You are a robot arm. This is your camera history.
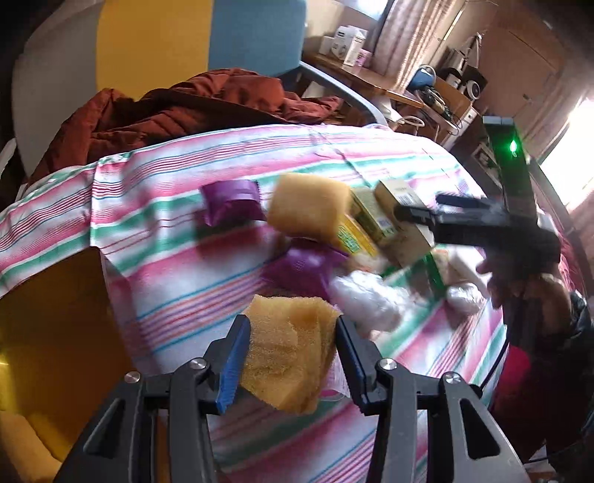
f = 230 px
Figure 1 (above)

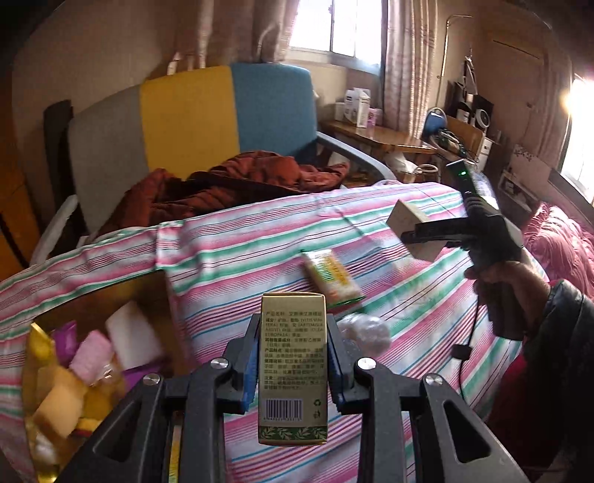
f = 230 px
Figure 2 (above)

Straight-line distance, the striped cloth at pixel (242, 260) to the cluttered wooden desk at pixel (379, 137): 41 in.
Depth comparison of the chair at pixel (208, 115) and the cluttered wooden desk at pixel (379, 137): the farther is the cluttered wooden desk.
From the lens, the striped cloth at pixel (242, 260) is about 14 in away.
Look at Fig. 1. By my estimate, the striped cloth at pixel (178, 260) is 7 in from the camera.
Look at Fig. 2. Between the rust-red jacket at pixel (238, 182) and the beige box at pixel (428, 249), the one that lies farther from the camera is the rust-red jacket.
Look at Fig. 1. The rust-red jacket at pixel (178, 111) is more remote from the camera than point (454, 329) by 3 in.
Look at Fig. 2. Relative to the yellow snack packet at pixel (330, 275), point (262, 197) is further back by 9 in.
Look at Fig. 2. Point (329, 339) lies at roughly 4 in from the camera.
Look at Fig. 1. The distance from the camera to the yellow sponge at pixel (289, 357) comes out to 4 in.
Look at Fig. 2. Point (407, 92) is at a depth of 42 in.
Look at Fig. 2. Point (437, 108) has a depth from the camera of 55 in.
